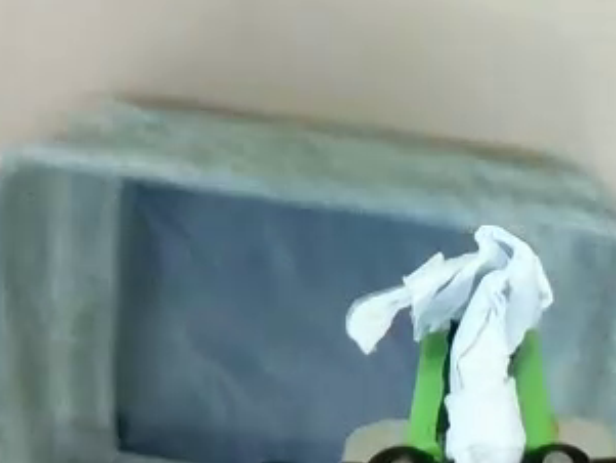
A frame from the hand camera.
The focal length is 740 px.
(1) How far would I have to move to get from the point at (492, 111) to the point at (215, 355) in a straight line?
1: 50 mm
2: 363 mm
3: 188 mm
4: 97 mm
Solution: 3: 188 mm
(2) Quick one: the point at (119, 400) nearer the lens than the point at (273, 148)?
1: No
2: Yes
Solution: 1: No
(3) Find the depth of the point at (27, 64).
1: 227 mm
2: 144 mm
3: 91 mm
4: 358 mm
Solution: 4: 358 mm
(4) Are the camera and the point at (64, 380) separated by more than 700 mm?
1: No
2: Yes
Solution: 1: No
(5) Of the two, the point at (215, 355) and the point at (610, 107), which one is farther back?
1: the point at (610, 107)
2: the point at (215, 355)
Solution: 2: the point at (215, 355)
(6) Is the camera more than 100 mm away from the point at (492, 111)?
1: No
2: Yes
Solution: 2: Yes
(7) Measure the straight-line distance from the point at (27, 64) to the point at (64, 380).
1: 111 mm
2: 251 mm
3: 167 mm
4: 74 mm
Solution: 3: 167 mm
